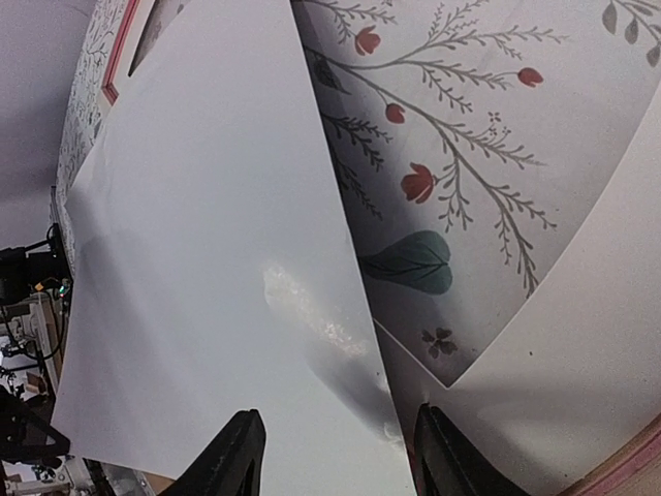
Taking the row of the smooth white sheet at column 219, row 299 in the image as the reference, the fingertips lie below it.
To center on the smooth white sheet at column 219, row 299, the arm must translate left.
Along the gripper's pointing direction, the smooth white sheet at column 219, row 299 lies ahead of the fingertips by 7.9 centimeters.
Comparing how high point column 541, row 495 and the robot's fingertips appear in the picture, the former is lower.
